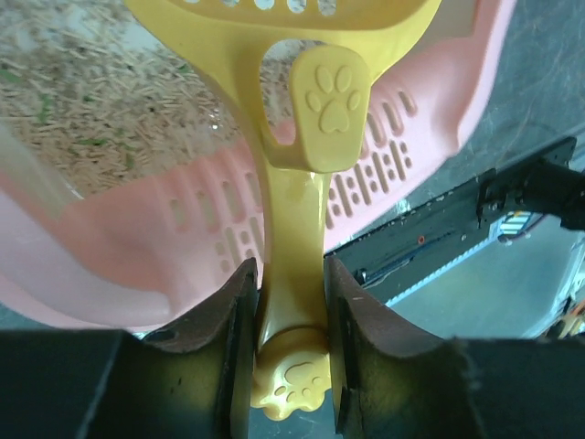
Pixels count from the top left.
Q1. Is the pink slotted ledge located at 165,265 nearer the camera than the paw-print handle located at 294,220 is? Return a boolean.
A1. false

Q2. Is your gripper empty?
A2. No, your gripper's fingers are holding something yellow.

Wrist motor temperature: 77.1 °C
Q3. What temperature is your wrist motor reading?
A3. 77.1 °C

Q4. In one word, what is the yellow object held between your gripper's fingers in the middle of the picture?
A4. Scoop

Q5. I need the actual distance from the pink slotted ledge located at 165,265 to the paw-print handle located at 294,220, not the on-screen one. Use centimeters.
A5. 7.5

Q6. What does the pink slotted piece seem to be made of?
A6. Pink plastic

